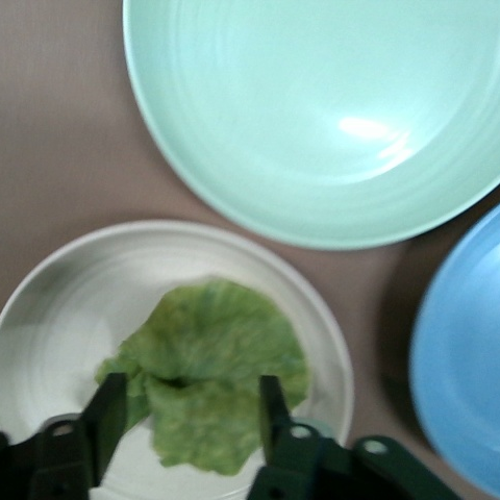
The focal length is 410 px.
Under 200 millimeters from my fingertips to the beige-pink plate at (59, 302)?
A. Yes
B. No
A

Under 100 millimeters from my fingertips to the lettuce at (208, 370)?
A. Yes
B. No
A

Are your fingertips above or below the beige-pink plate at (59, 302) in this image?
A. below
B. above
A

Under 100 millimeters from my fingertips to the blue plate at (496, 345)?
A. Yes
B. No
B

